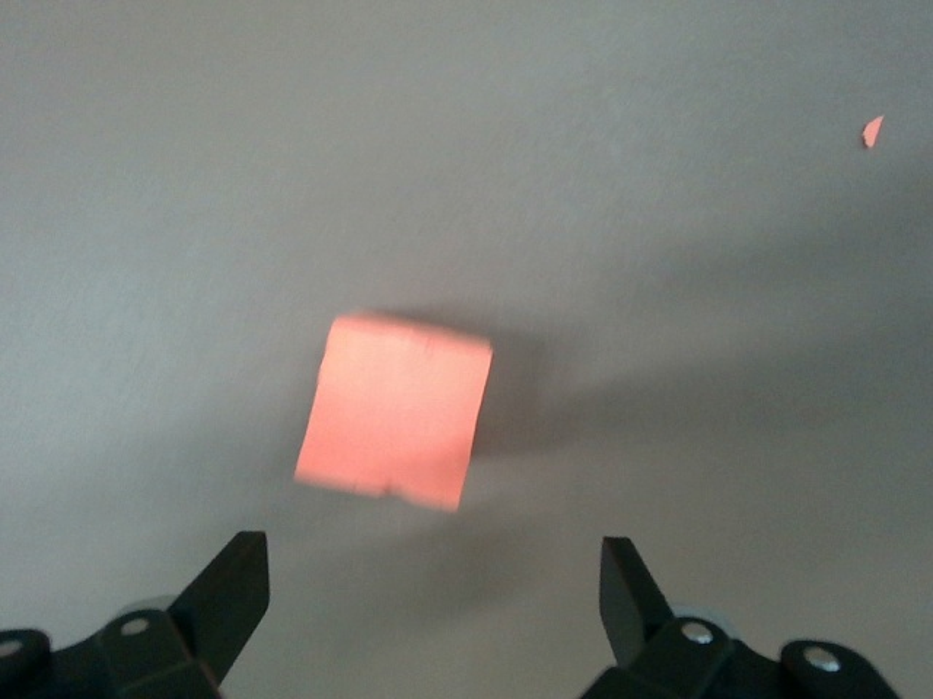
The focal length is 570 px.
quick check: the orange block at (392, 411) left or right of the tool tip Left.
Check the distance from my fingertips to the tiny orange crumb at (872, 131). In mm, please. 263 millimetres.
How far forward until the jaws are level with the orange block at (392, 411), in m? 0.043 metres.
